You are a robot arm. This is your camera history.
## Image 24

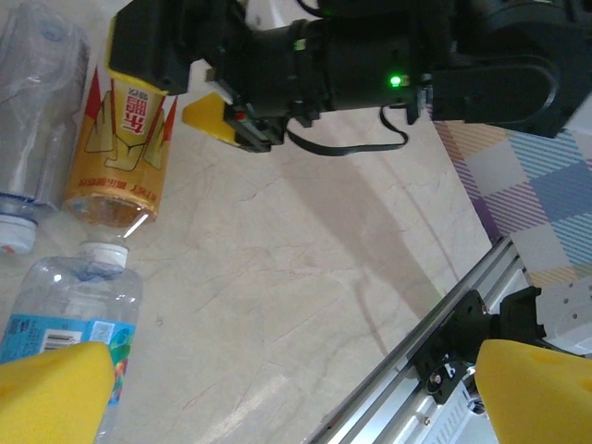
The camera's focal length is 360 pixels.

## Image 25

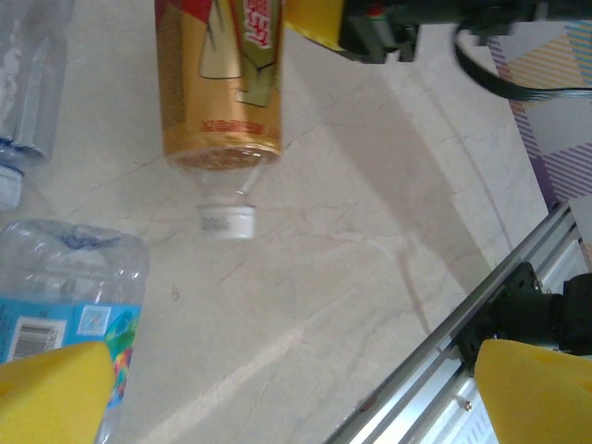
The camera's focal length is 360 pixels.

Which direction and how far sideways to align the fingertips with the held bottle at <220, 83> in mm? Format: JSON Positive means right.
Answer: {"right_mm": -34}
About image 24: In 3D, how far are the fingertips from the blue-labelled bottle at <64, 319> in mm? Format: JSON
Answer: {"answer_mm": 167}
